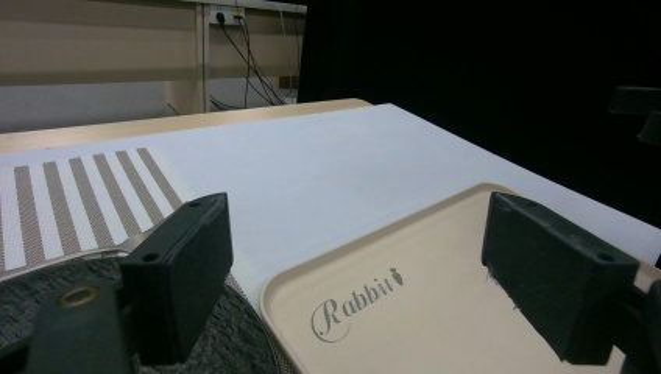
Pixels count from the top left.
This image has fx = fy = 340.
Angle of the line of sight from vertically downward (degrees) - 59°
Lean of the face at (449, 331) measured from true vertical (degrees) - 89°
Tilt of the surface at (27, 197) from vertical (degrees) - 89°
